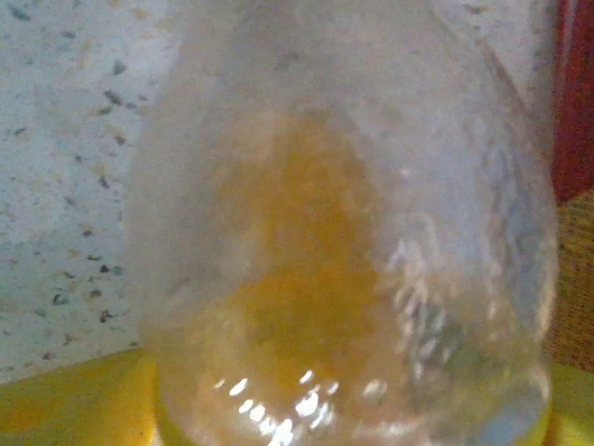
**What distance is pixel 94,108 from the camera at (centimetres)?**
8.4

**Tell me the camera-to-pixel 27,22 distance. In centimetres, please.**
7.8

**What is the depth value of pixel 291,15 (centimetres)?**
8.4

